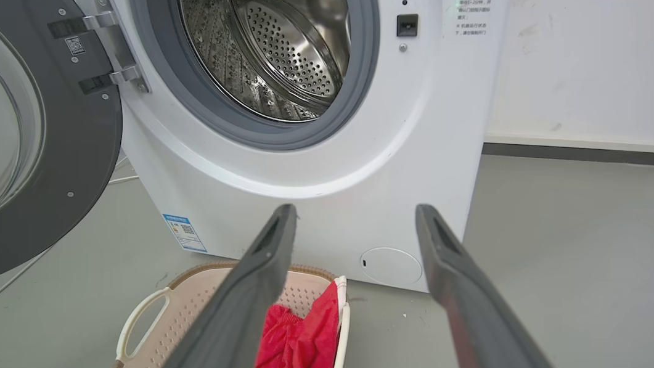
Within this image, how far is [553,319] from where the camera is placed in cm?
51.9

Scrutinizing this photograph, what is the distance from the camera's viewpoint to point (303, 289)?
0.525 metres

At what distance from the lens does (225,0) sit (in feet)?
2.395

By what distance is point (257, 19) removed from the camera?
2.492 ft

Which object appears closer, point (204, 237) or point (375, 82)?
point (375, 82)

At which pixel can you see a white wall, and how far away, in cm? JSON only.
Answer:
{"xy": [605, 58], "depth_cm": 72.9}

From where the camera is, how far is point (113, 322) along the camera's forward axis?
2.138ft

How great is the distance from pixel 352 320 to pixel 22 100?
59.7 cm

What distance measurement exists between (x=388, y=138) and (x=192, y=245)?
54.3 centimetres

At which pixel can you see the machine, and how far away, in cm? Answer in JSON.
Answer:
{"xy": [357, 161], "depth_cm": 46.0}

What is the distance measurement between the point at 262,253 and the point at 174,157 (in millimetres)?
536

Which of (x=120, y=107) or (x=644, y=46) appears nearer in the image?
(x=120, y=107)

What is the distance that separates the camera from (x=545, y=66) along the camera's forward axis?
788 millimetres

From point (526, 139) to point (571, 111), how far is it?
0.135 m

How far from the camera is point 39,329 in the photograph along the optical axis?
26.03 inches

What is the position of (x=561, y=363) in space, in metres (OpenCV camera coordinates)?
(0.391, 0.302, 0.457)

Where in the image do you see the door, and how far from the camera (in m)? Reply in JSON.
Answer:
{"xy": [80, 161], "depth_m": 0.461}

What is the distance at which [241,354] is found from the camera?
6.7 cm

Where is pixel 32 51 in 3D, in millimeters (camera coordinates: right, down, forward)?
(-364, -164, 389)

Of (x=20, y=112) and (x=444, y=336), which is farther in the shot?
(x=444, y=336)
